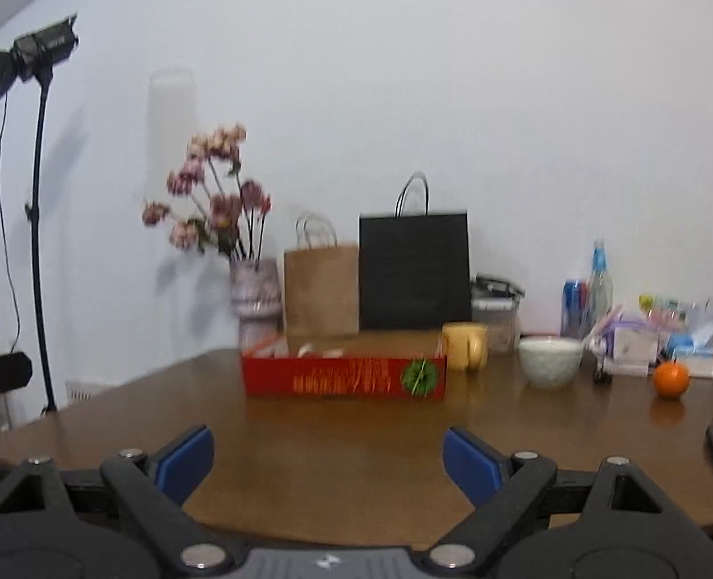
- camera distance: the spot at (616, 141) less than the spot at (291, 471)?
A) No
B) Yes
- A)
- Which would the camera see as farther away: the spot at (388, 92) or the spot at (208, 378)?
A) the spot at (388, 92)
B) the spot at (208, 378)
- A)
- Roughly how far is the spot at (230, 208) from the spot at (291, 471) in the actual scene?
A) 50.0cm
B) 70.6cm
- B)
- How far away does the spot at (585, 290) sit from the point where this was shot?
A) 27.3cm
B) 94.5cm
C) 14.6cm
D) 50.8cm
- B)
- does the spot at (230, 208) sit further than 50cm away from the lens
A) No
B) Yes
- B)
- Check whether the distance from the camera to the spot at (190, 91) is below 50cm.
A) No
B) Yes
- A)
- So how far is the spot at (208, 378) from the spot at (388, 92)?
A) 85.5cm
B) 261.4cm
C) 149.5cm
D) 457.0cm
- A)
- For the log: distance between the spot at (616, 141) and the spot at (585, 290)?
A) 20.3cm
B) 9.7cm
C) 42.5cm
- C)
